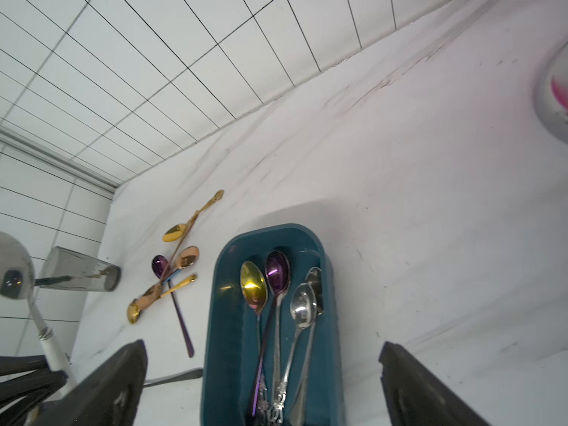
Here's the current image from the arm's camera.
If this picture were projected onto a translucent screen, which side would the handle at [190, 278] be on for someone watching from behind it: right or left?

right

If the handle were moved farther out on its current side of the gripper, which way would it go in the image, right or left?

left

